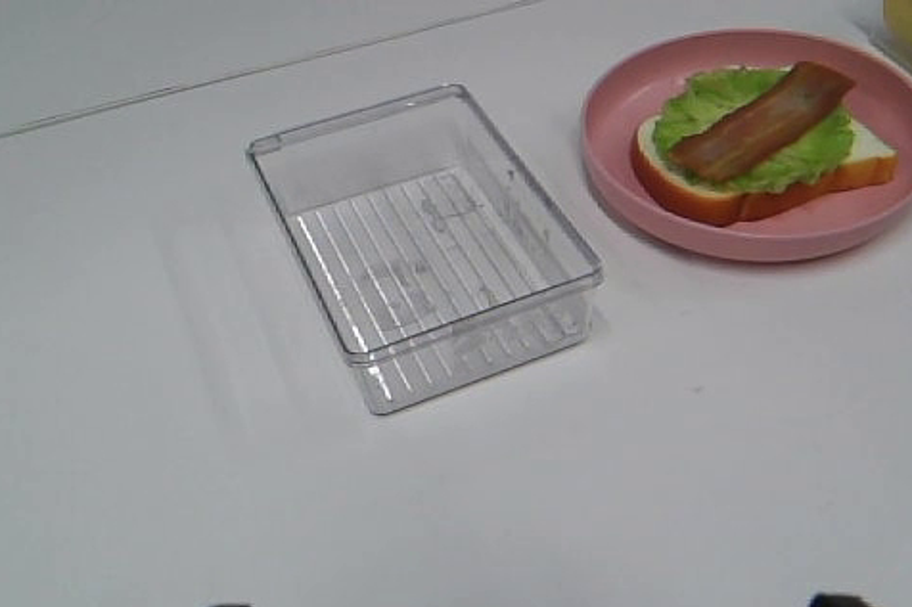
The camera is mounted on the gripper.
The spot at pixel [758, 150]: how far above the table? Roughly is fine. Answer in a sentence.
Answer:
The spot at pixel [758, 150] is 32 millimetres above the table.
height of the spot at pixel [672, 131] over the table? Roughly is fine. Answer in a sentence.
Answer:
Relative to the table, the height of the spot at pixel [672, 131] is 27 millimetres.
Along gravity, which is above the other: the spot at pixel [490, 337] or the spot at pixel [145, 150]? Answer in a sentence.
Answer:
The one that's higher is the spot at pixel [490, 337].
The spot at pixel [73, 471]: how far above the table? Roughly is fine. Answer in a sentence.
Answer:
Measured up from the table, the spot at pixel [73, 471] is at 0 millimetres.
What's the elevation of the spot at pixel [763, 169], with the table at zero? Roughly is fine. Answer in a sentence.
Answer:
Relative to the table, the height of the spot at pixel [763, 169] is 28 millimetres.
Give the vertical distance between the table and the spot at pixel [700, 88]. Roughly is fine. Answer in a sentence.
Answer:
The spot at pixel [700, 88] is 32 millimetres above the table.
